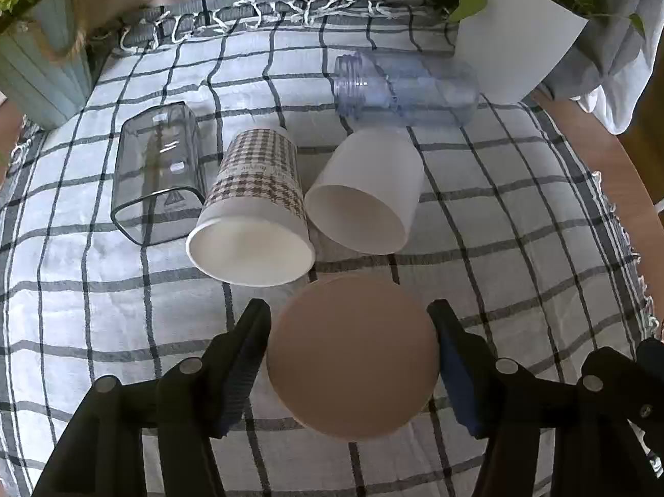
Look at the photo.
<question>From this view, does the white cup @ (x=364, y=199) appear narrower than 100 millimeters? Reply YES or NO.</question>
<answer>YES</answer>
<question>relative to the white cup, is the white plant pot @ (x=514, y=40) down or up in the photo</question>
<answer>up</answer>
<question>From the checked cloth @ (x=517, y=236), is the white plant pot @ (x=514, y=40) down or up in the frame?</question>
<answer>up</answer>
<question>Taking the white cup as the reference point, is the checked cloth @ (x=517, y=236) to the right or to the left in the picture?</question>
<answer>right</answer>
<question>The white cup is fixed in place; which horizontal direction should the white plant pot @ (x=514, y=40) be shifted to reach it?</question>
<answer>left</answer>
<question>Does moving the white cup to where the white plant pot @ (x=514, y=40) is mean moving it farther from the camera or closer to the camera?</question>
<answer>farther</answer>
